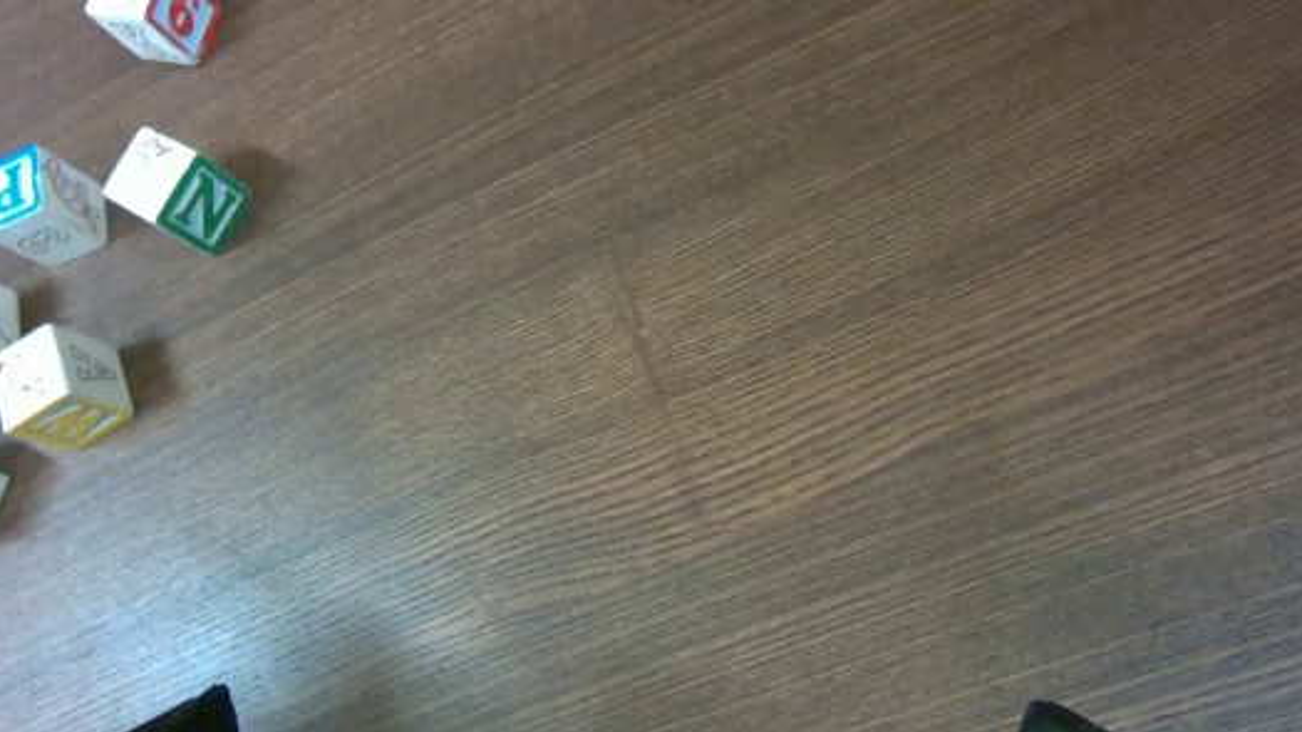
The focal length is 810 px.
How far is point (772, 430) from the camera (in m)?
0.242
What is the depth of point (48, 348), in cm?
28.0
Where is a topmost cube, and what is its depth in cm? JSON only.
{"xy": [155, 38], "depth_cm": 32.0}
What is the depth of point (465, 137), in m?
0.292
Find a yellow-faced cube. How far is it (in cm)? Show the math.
Pixel: (63, 395)
Opposite edges: (42, 326), (77, 448)
Size in the image = √((77 - 42)² + (448 - 326)²) = 127 px
Real size ≈ 4.6 cm
Distance = focal length × real size / size in the image = 810 × 4.6 / 127 = 29.3 cm
